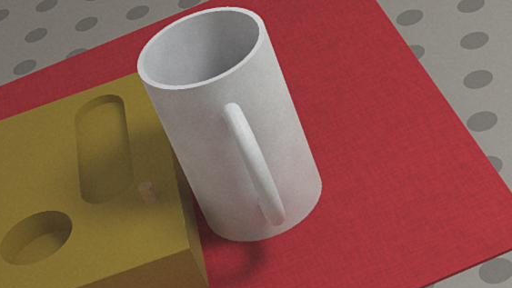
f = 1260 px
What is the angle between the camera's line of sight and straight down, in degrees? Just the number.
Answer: 54
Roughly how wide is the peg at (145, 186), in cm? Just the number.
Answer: 0.8
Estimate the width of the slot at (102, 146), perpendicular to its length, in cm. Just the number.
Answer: 3.2
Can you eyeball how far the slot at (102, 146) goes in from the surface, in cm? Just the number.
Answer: 0.6
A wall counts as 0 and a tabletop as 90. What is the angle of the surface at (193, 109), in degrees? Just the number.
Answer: 0
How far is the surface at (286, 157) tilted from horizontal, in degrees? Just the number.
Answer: 90
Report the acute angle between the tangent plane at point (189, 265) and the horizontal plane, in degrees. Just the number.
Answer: 90
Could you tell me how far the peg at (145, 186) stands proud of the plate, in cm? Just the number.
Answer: 1.0
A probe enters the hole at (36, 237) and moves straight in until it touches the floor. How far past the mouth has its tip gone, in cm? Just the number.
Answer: 1.6
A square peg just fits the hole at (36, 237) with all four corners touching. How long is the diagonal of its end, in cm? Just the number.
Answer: 4.2
